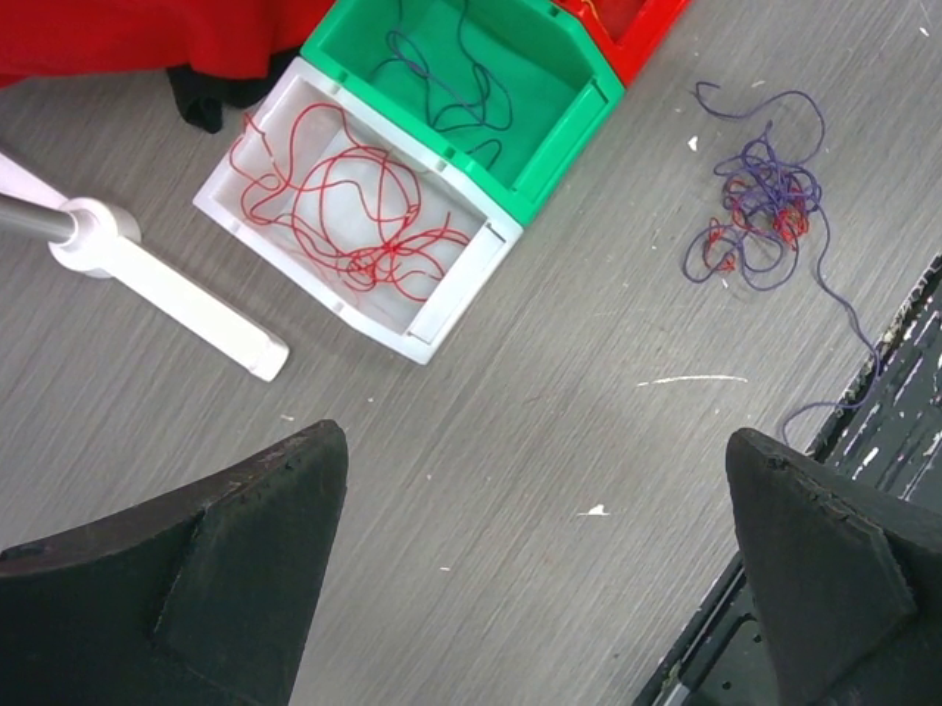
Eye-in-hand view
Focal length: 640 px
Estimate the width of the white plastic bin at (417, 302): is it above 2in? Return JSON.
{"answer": true}
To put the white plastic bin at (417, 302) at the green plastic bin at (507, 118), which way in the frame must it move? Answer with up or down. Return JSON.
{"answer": "up"}
